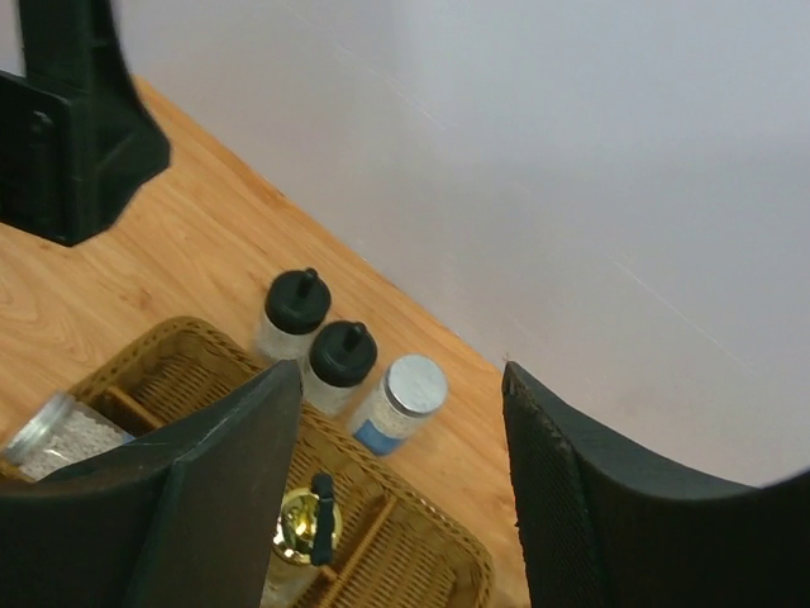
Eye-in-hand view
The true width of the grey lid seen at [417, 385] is 5.5 centimeters.
